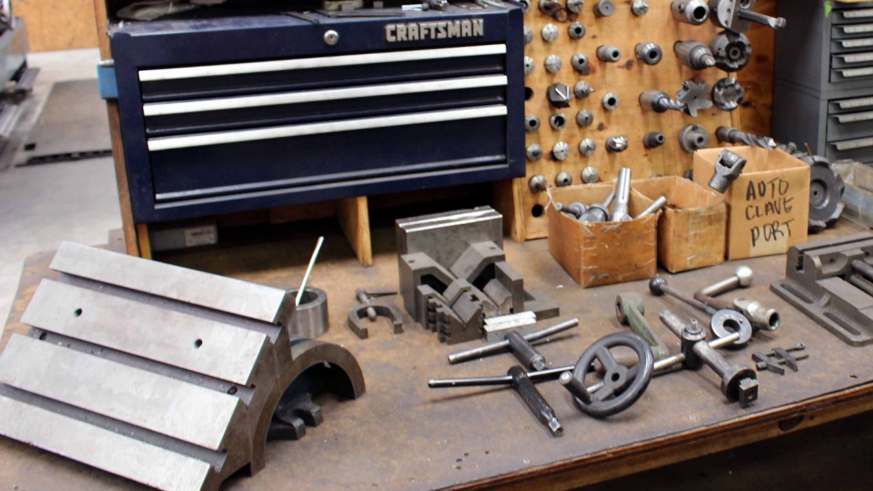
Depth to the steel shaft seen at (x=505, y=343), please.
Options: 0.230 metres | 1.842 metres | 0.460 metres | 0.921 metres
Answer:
1.842 metres
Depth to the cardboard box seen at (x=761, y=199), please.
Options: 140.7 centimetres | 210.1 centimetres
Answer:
210.1 centimetres
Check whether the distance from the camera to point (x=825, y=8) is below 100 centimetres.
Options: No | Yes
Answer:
No
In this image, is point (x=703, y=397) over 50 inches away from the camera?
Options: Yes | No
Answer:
Yes
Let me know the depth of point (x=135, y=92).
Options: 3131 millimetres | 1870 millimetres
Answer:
1870 millimetres
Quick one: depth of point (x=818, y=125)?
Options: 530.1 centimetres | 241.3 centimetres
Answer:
241.3 centimetres
